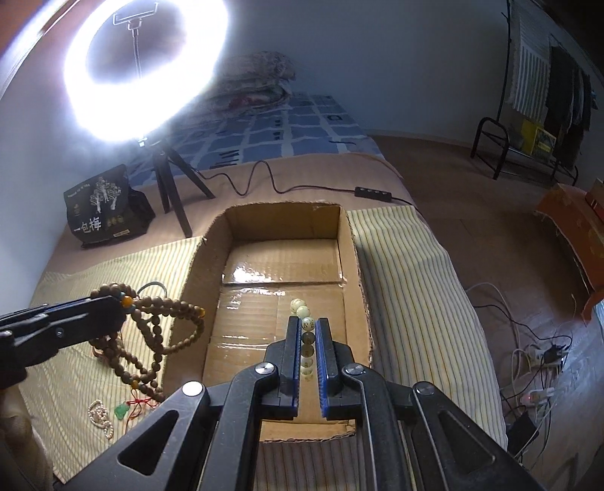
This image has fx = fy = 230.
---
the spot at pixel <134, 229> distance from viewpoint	37.6 cm
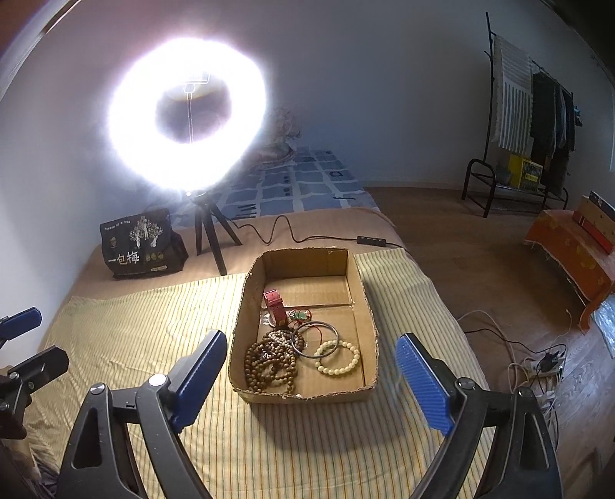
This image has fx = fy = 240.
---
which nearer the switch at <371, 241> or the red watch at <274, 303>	the red watch
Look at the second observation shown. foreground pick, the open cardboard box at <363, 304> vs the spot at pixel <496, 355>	the open cardboard box at <363, 304>
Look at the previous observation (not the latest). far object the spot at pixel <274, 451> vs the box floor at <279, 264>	the box floor at <279, 264>
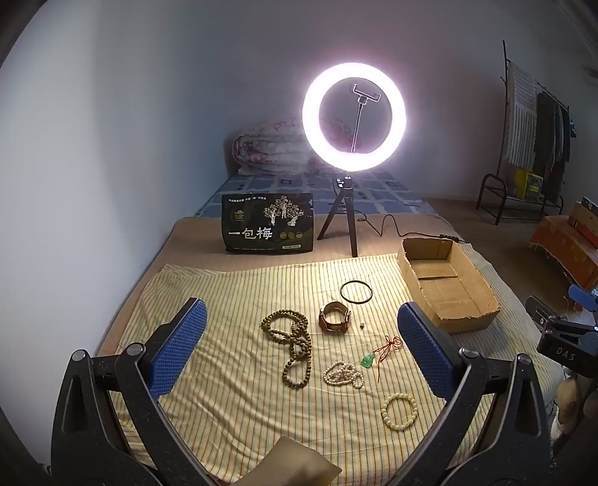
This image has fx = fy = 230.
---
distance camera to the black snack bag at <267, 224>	57.8 cm
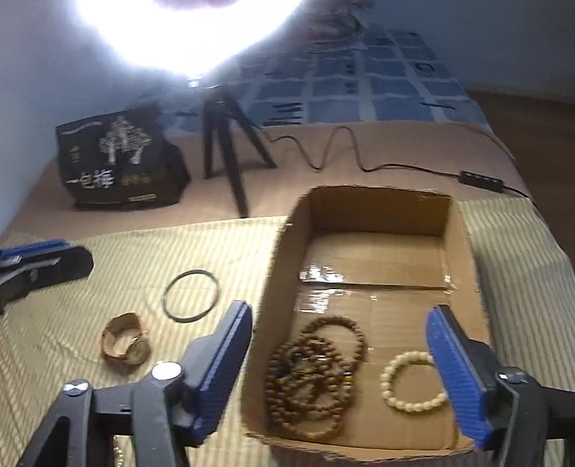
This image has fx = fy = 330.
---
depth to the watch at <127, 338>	33.2 cm
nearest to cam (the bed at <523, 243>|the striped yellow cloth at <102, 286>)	the bed
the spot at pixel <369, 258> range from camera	35.4 cm
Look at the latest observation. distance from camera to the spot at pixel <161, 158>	45.2 cm
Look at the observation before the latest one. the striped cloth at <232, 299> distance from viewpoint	45.1 cm
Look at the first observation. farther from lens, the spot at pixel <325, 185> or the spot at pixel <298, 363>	the spot at pixel <325, 185>
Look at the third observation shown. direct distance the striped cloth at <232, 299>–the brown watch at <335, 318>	21.2 cm
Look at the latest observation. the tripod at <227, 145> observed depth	42.5 cm
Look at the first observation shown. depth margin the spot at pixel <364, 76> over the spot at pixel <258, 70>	40.1 cm
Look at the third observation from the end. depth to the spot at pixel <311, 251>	42.7 cm
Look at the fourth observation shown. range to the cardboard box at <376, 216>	36.6 cm
